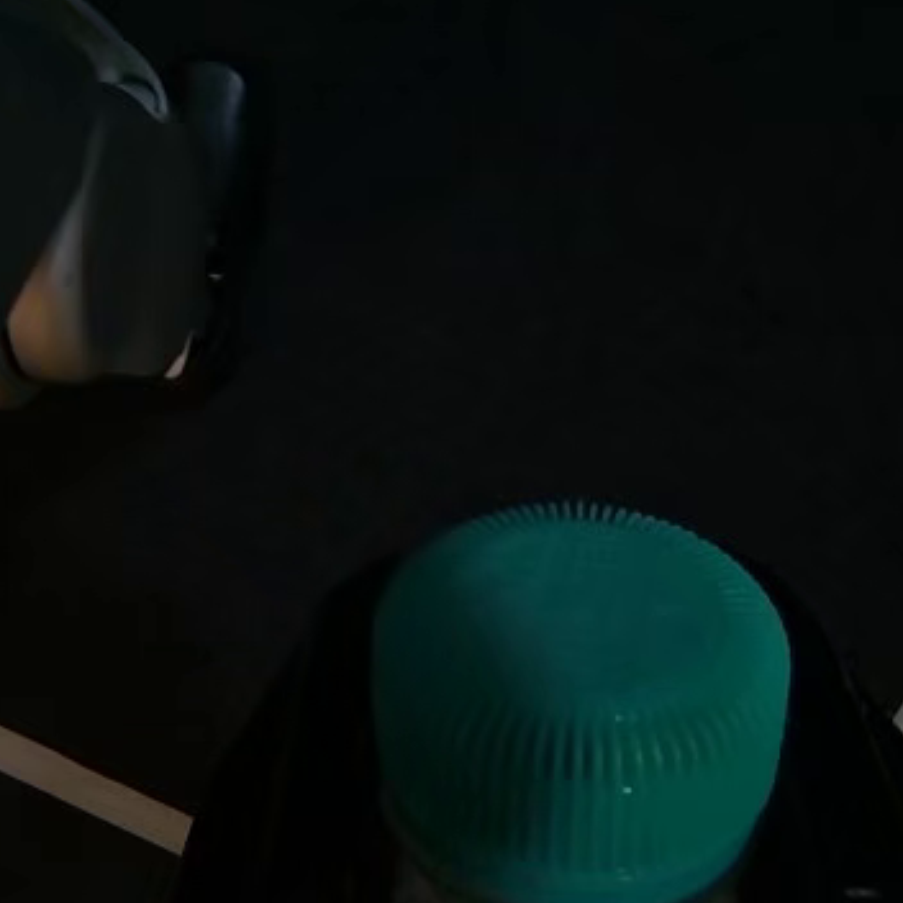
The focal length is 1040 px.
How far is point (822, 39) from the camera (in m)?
0.57
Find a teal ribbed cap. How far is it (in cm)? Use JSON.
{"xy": [581, 665], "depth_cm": 6.6}
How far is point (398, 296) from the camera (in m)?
0.60
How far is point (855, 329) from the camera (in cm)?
60.6
